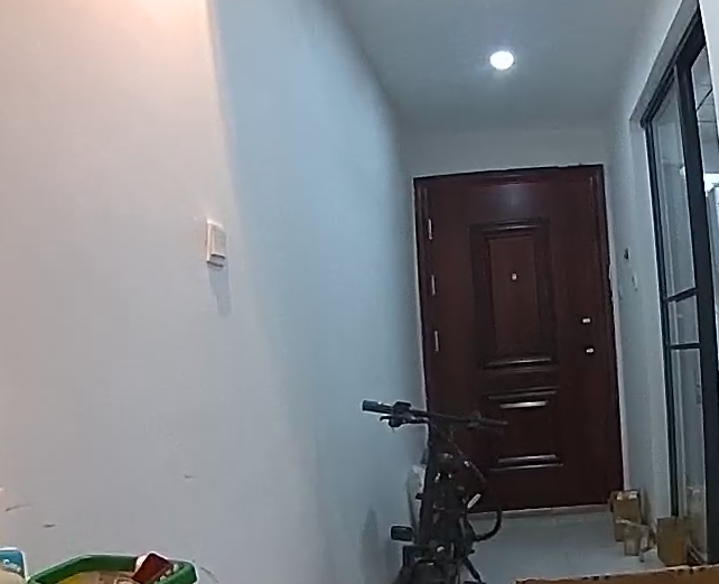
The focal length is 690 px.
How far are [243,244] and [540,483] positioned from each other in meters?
3.048

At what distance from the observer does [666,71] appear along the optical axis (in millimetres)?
2597

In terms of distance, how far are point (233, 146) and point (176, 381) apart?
0.627 meters

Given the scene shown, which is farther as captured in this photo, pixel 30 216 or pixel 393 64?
pixel 393 64

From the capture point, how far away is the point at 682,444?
2794mm

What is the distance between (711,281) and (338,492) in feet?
5.169

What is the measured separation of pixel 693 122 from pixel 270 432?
197.9 cm

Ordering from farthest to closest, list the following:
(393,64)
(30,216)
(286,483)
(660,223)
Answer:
(393,64), (660,223), (286,483), (30,216)

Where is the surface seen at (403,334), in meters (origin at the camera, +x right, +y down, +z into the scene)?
(0.244, 0.235, 3.792)

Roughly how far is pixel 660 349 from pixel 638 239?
25.27 inches

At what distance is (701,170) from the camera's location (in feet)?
7.958

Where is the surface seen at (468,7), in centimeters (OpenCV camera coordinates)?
(38.6, -123.1, 276.7)

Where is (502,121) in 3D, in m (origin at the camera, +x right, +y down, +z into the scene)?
(0.834, -1.081, 4.180)

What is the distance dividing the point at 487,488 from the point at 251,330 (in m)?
2.892

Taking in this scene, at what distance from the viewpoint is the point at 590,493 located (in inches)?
156.07

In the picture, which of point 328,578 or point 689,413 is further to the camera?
point 689,413

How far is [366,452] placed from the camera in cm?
268.1

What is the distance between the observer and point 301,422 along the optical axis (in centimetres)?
197.2

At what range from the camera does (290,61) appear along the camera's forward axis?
6.813 feet

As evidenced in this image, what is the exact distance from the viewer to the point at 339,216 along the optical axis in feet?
8.642

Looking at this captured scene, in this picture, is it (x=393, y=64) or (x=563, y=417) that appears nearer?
(x=393, y=64)

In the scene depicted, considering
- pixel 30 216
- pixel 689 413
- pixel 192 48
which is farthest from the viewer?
pixel 689 413

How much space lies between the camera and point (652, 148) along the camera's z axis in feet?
10.369
